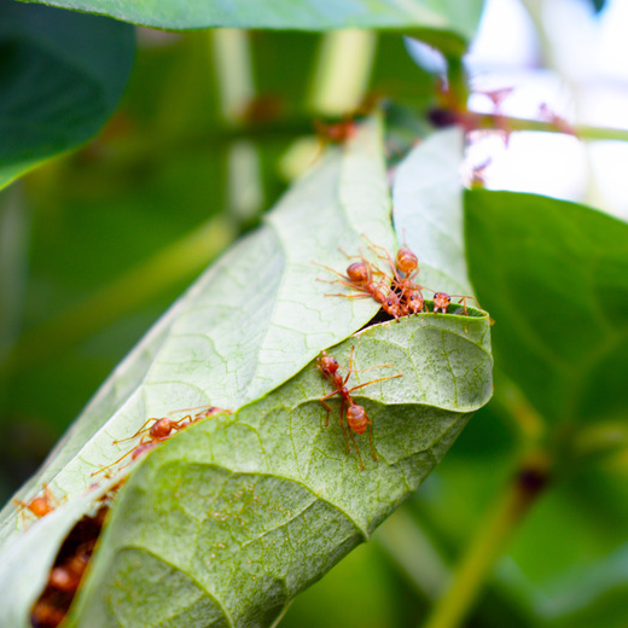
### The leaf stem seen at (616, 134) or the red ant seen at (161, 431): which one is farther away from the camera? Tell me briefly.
The leaf stem lies farther out.

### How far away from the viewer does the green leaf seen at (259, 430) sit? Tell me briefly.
Its depth is about 7.0 centimeters.

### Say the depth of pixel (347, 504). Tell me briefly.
7.3 centimeters from the camera.

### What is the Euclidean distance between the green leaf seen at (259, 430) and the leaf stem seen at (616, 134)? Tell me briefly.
Best guess: 6.8 centimeters.

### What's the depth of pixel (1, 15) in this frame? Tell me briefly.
Its depth is about 10.8 centimeters.

